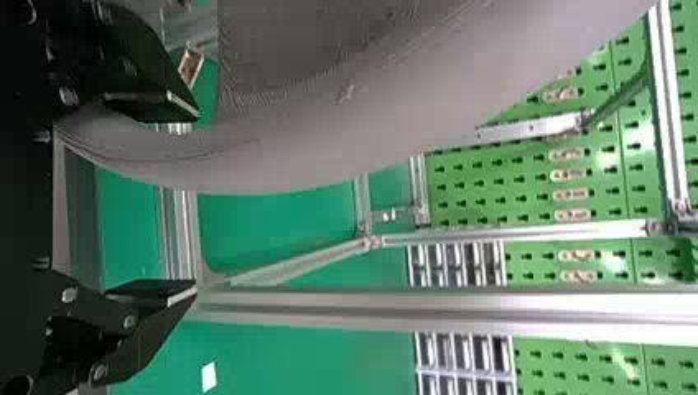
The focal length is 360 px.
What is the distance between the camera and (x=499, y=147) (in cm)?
92.0

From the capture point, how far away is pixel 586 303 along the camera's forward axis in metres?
0.151

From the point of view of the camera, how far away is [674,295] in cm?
14.1

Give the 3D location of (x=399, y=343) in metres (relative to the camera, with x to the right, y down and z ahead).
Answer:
(0.105, 0.309, 0.770)

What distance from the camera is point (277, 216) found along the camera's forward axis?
0.397 metres

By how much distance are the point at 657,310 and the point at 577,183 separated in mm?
831

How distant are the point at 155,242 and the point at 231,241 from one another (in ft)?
0.263

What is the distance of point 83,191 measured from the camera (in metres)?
0.220

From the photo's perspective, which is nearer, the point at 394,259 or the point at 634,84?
the point at 634,84

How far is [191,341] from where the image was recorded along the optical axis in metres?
0.272

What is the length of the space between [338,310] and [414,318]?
4.4 centimetres

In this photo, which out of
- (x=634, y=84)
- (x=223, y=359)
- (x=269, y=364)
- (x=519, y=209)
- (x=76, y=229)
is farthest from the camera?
(x=519, y=209)

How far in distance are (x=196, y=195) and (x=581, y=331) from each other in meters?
0.250

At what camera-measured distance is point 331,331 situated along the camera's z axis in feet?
1.604

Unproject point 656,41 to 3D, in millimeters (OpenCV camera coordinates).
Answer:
(378, -197, 436)

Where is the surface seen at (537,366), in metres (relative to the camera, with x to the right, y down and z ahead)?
(0.473, 0.420, 0.892)

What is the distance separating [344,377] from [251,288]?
349 millimetres

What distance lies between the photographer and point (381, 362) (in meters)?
0.660

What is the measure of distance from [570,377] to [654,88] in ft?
2.410

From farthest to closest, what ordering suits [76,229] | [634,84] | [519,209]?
[519,209] > [634,84] > [76,229]

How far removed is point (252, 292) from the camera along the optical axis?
227 mm

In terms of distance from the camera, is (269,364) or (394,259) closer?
(269,364)

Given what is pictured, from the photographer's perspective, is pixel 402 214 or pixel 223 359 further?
pixel 402 214
